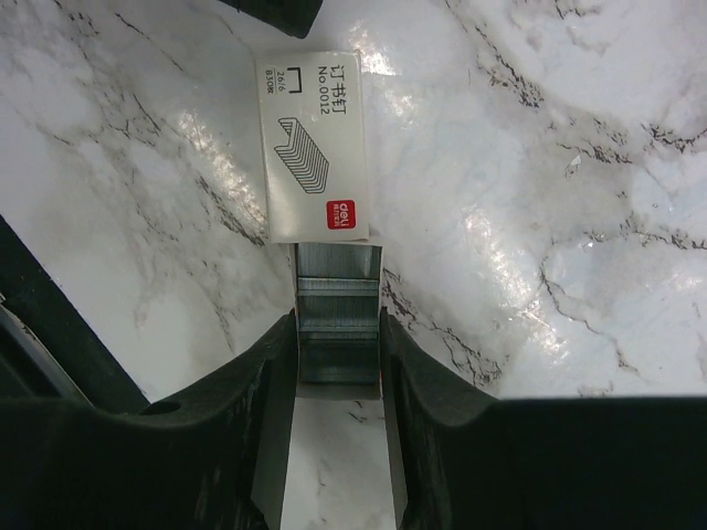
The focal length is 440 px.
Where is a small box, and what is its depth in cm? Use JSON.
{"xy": [310, 91], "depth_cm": 12.4}
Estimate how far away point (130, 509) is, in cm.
4.5
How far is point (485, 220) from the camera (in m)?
0.146
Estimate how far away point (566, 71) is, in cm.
13.5
